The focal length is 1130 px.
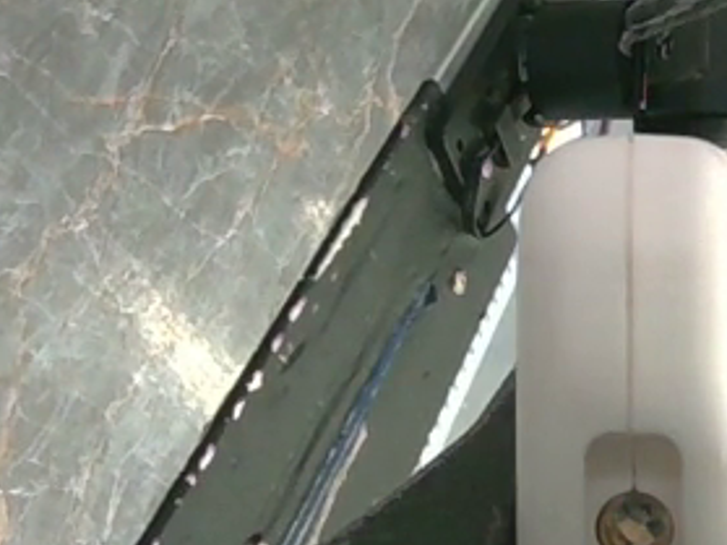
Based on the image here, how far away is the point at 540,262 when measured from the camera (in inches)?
2.98

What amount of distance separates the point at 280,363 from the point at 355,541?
0.36 meters

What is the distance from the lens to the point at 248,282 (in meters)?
0.42

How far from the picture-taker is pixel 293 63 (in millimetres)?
438

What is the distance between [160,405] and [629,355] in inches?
13.12

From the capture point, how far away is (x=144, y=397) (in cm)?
38.8

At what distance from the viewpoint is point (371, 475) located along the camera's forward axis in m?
0.10

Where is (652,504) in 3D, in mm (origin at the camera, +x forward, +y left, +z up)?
(72, -19, -15)

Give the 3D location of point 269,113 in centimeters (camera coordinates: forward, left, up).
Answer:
(42.9, 3.1, 5.8)

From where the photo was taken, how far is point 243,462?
0.43 m

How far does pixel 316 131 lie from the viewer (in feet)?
1.49

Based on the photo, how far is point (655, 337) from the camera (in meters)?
0.07

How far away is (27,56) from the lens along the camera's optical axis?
342 millimetres

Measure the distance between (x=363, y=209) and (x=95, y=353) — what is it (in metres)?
0.14

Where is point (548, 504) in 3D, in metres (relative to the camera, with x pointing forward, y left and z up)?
(0.073, -0.012, -0.015)
